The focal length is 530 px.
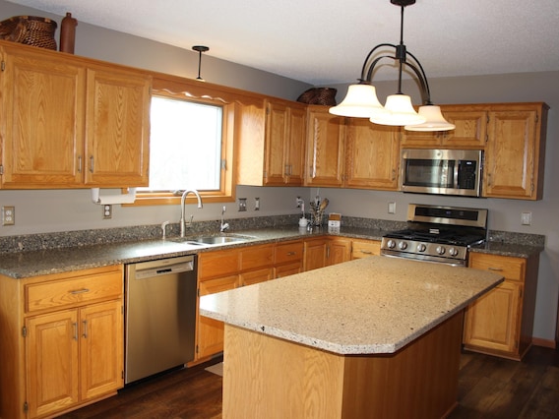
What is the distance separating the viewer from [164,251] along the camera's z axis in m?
3.58

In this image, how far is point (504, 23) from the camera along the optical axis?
3178 millimetres

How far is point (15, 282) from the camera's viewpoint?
2758 millimetres

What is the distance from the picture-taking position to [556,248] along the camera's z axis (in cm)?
463

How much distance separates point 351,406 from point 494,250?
273 cm

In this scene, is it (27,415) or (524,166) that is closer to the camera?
(27,415)

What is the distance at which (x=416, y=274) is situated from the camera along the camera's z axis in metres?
3.05

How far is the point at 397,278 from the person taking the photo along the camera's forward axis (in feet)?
9.57

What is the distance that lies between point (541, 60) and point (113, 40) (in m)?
3.30

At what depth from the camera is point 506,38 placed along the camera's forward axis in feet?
11.6

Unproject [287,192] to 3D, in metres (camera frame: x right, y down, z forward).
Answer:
(0.09, -0.19, 5.69)

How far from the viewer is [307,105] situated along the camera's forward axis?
17.2 feet

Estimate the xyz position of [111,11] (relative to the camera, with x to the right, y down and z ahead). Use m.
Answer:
(-1.05, -1.24, 3.31)

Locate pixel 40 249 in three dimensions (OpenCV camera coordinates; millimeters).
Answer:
(-1544, 258, 3431)

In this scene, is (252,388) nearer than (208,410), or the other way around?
(252,388)

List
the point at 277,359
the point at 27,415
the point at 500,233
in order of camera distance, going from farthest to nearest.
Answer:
the point at 500,233, the point at 27,415, the point at 277,359

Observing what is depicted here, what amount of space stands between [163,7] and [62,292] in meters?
1.78

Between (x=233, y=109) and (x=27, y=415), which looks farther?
(x=233, y=109)

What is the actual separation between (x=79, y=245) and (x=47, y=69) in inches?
47.5

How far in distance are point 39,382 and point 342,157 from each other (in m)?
3.51

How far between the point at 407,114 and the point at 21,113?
2115mm

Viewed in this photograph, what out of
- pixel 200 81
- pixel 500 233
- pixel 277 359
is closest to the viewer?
pixel 277 359

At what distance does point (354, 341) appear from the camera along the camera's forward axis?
1827 millimetres
